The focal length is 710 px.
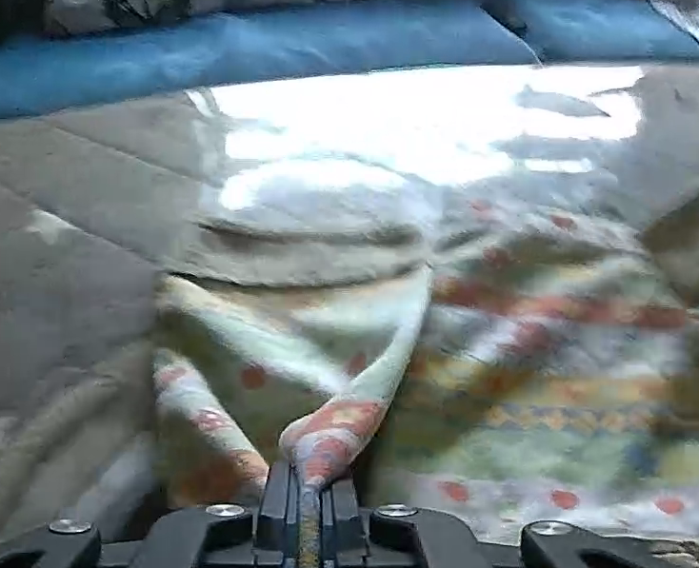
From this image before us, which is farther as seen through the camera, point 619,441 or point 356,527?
point 619,441

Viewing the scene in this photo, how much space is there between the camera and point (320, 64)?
1198 millimetres

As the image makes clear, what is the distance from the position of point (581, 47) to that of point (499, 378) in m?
1.27

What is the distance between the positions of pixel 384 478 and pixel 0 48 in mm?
1492

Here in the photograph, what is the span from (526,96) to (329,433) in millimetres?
279

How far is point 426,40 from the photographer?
1.29 metres

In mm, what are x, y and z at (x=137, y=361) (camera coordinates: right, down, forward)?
(-75, 27, 241)

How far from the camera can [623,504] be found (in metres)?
0.19

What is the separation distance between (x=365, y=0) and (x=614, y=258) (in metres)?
1.36

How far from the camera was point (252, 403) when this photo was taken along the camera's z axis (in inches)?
8.58

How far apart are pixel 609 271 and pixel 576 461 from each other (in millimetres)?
86

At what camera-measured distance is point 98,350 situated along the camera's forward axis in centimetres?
24.4

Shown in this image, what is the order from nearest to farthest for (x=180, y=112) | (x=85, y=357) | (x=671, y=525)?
(x=671, y=525), (x=85, y=357), (x=180, y=112)

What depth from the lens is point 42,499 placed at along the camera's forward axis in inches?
7.73

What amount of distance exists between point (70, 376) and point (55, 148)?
0.572 feet

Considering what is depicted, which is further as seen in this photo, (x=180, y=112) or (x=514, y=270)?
(x=180, y=112)

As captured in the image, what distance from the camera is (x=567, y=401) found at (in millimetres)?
223

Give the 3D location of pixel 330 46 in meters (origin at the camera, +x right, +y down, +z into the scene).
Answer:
(-0.031, -0.444, 1.267)

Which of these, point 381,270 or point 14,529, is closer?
point 14,529

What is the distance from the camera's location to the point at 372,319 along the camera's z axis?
0.801 ft

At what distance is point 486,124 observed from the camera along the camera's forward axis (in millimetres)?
368

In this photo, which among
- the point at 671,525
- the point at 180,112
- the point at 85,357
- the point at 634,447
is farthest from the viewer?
the point at 180,112

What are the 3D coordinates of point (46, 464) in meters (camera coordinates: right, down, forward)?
(-0.096, 0.058, 0.206)
